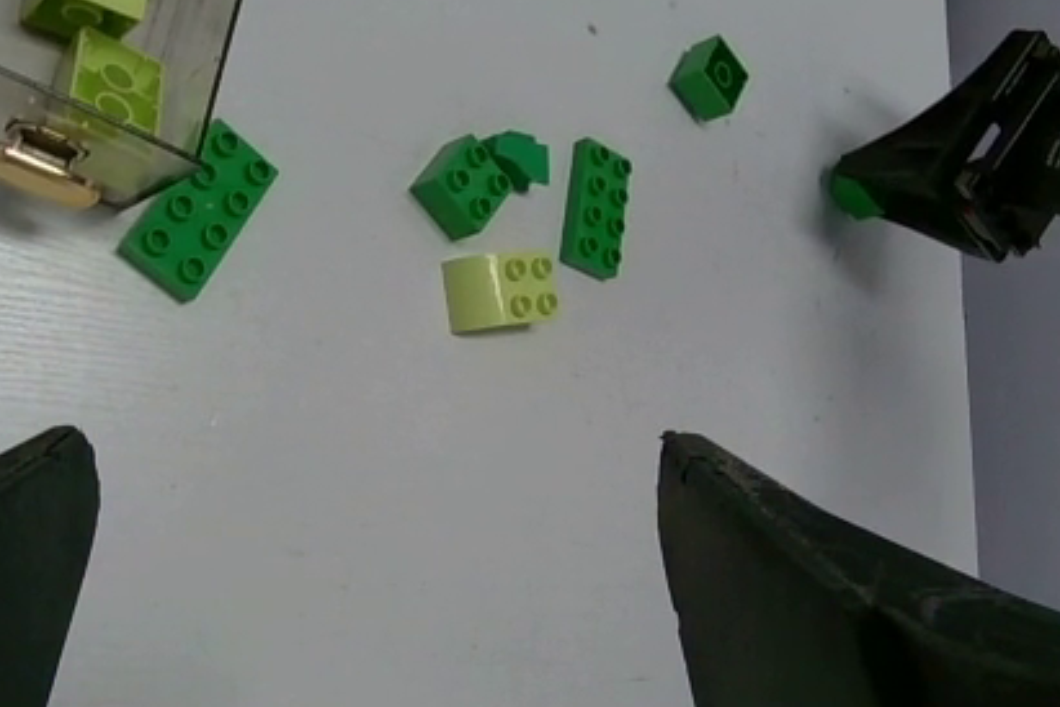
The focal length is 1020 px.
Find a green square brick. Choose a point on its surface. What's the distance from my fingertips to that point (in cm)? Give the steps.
Where the fingertips would meet: at (372, 454), depth ≈ 14.9 cm
Green square brick: at (713, 78), depth ≈ 54.6 cm
Forward = object depth - fingertip depth = 54.6 - 14.9 = 39.7 cm
Right of the fingertips ≈ 17.0 cm
Down from the fingertips ≈ -15.8 cm
Total distance = sqrt(forward^2 + right^2 + down^2) = sqrt(39.7^2 + 17.0^2 + (-15.8)^2) = 46.0 cm
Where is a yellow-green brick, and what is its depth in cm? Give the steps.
Location: (493, 290)
Edges: (448, 297), (553, 283)
Span in the image = sqrt((553 - 448)^2 + (297 - 283)^2) = 106 px
Physical span ≈ 4.9 cm
Distance = focal length * physical span / span in the image = 1020 * 4.9 / 106 = 47.2 cm
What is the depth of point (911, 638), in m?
0.074
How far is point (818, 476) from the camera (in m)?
0.596
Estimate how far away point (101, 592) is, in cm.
34.1
